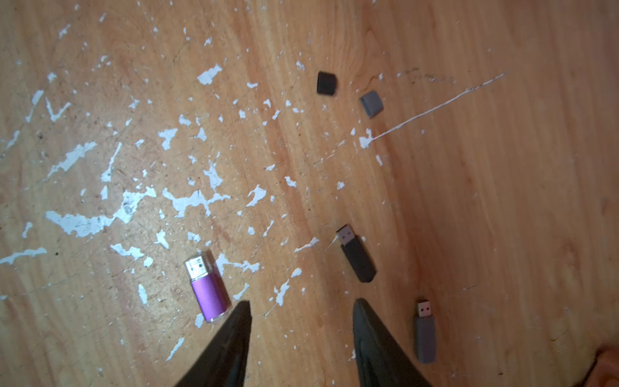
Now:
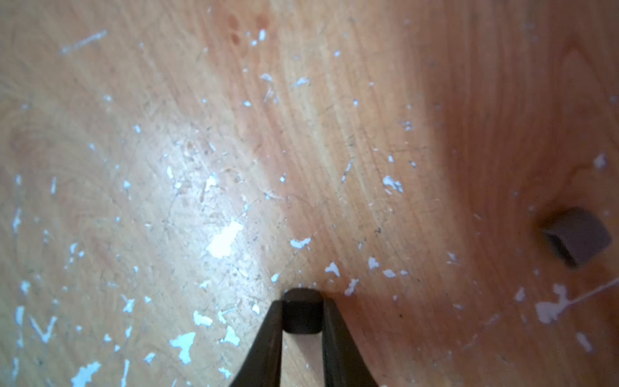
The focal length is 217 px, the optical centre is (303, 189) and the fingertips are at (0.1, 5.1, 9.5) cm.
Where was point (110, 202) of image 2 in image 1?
[140, 37]
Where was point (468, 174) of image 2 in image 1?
[332, 70]
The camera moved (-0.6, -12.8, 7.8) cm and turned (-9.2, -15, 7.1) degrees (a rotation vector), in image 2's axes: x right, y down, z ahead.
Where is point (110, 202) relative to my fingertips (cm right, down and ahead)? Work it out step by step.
Match in image 1: (140, 37)
Lens distortion: small, but non-square pixels can throw off triangulation
Depth ≈ 9.8 cm
Right of the camera = (x − centre x) × depth ÷ focal length = (110 − 303) × 9.8 ÷ 217 = -8.7 cm
Down from the camera = (y − centre y) × depth ÷ focal length = (202 − 189) × 9.8 ÷ 217 = 0.6 cm
From the fingertips = (right, down, depth) − fingertips = (-8.7, 0.6, 9.8) − (0.1, 5.1, 9.5) = (-8.8, -4.5, 0.3) cm
Between the fingers? no
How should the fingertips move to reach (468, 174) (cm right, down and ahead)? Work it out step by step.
Match in image 1: (332, 70)
Lens distortion: small, but non-square pixels can throw off triangulation
Depth ≈ 8.6 cm
Right of the camera = (x − centre x) × depth ÷ focal length = (468 − 303) × 8.6 ÷ 217 = 6.5 cm
Down from the camera = (y − centre y) × depth ÷ focal length = (174 − 189) × 8.6 ÷ 217 = -0.6 cm
From the fingertips = (right, down, depth) − fingertips = (6.5, -0.6, 8.6) − (0.1, 5.1, 9.5) = (6.4, -5.7, -0.9) cm
Between the fingers? no
